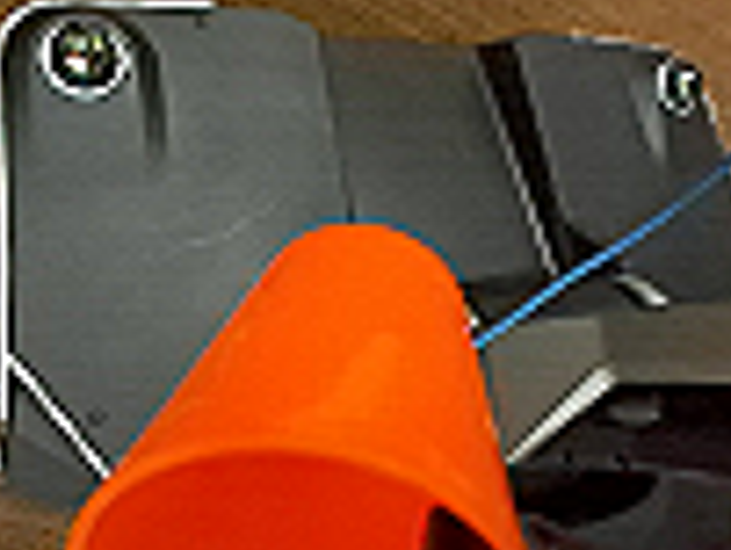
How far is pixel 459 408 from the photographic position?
4.50 inches

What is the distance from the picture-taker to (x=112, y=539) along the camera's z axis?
4.25 inches

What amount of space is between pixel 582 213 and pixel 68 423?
432mm

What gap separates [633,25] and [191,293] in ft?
2.859

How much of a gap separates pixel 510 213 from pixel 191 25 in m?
0.306

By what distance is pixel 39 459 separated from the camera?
1.279 ft

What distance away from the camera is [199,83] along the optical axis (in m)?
0.460

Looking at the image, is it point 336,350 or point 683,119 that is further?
point 683,119

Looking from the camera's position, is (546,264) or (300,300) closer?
(300,300)

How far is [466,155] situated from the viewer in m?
0.583

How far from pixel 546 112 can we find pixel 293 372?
1.752ft

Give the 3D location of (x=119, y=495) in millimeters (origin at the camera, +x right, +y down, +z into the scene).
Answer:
(-38, 34, 102)

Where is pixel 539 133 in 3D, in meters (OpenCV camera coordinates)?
(0.156, -0.127, 0.582)

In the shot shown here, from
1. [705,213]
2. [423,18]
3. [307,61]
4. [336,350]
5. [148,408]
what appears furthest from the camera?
[423,18]

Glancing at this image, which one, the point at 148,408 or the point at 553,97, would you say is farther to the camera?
the point at 553,97

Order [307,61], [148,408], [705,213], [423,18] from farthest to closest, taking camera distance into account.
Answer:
[423,18]
[705,213]
[307,61]
[148,408]

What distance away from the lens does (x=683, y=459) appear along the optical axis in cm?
32.6

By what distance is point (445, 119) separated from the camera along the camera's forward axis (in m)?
0.586

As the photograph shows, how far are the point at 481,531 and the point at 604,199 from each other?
0.547 meters

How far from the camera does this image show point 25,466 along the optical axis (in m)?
0.393

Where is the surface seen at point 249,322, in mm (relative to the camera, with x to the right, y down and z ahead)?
(-25, 10, 144)

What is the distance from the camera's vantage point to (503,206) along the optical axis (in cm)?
58.1

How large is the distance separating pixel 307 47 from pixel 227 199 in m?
0.143
